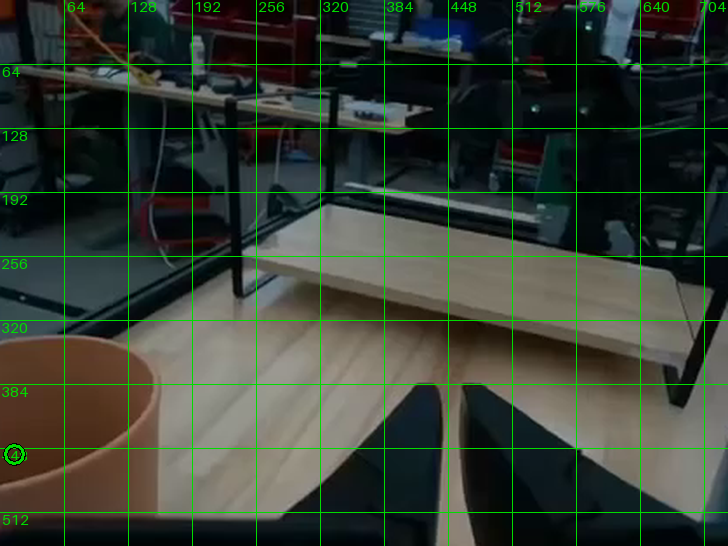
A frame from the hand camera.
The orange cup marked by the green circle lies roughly 19.2cm from the fingertips.
